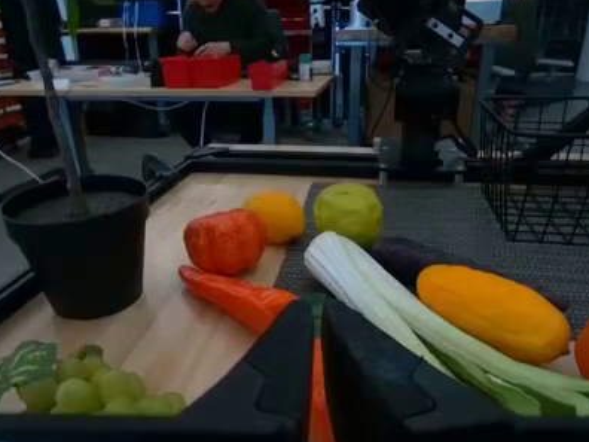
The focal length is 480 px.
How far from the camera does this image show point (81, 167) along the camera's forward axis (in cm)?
290.9

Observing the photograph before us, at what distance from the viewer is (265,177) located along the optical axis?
0.741 m

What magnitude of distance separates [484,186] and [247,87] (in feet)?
5.931

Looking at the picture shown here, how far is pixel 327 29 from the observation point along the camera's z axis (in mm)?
2681

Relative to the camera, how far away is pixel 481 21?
516 millimetres

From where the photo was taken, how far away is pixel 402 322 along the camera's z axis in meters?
0.341

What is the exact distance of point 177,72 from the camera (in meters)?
2.321

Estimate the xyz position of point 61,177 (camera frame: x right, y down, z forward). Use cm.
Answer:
(-21.9, -4.0, 44.7)

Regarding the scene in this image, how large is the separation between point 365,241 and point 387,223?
0.083 metres

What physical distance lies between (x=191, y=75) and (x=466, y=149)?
1.824 metres

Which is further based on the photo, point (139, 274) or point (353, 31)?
point (353, 31)

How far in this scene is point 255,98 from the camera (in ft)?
7.363

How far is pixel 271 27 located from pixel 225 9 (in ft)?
0.794

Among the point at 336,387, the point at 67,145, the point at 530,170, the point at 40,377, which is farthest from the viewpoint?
the point at 530,170

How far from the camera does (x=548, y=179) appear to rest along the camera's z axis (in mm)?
692

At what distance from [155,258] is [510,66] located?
348.9 cm

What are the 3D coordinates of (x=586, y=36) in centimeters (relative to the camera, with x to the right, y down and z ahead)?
(309.7, -195.2, 524.6)

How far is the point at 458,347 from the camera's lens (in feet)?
1.033

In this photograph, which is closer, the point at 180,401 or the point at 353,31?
the point at 180,401

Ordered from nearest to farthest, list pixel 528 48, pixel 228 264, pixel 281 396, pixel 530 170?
pixel 281 396 < pixel 228 264 < pixel 530 170 < pixel 528 48

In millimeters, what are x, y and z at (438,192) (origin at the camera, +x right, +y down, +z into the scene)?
(193, -38, 658)

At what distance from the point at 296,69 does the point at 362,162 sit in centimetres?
202.3

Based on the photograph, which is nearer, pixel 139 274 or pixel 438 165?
pixel 139 274
